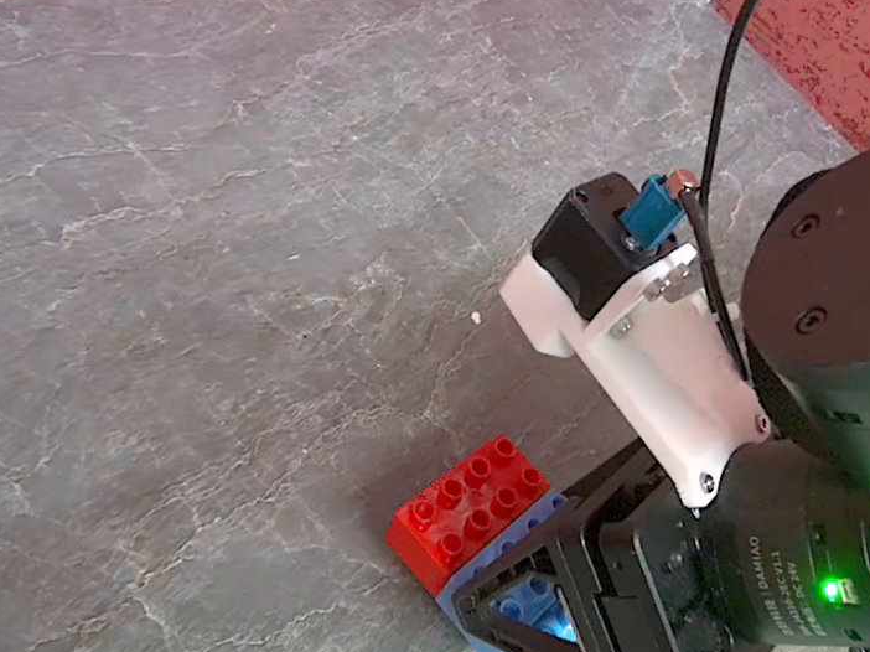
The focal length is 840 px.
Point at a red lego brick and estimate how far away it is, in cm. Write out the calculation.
Location: (493, 485)
Endpoints: (405, 563), (522, 455)
Size in the image = sqrt((522 - 405)**2 + (563 - 455)**2) = 159 px
Real size ~ 6.5 cm
Distance from the camera = focal length * real size / size in the image = 840 * 6.5 / 159 = 34.3 cm
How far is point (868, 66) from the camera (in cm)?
75.9
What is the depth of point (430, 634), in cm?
33.7
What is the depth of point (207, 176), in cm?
43.1
